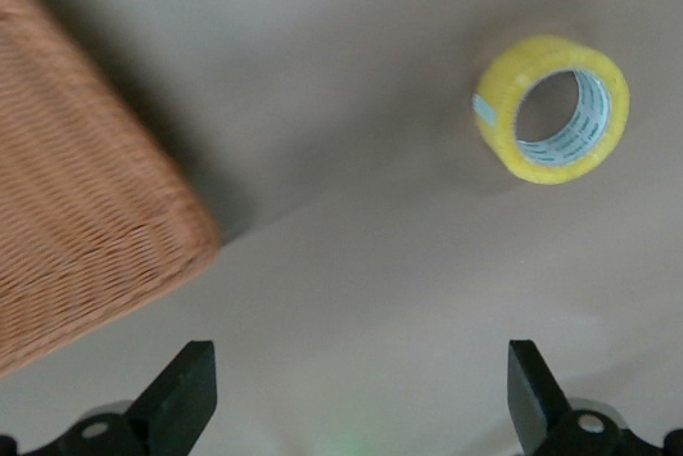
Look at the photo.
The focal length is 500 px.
Toward the brown basket at (95, 228): must the tape shift left or right in the frame?
Left
Picture-wise, does getting the tape to the brown basket at (95, 228) require moving it down or up?
Down
